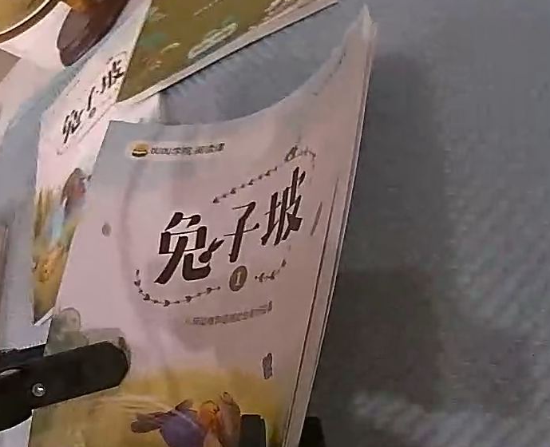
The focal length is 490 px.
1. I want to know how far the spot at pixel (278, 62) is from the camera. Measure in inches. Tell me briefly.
The camera is 9.6 inches from the spot at pixel (278, 62).
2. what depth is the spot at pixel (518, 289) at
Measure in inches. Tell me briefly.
Maybe 5.3 inches.
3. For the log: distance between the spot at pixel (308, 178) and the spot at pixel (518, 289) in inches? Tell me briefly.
About 3.2 inches.
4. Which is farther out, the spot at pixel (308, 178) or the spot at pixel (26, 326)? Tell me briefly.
That's the spot at pixel (26, 326).
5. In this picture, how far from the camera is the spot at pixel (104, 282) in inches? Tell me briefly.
About 8.4 inches.
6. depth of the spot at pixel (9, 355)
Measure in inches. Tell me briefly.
I'd estimate 7.6 inches.
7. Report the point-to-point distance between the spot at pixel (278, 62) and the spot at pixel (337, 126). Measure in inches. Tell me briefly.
It comes to 3.4 inches.
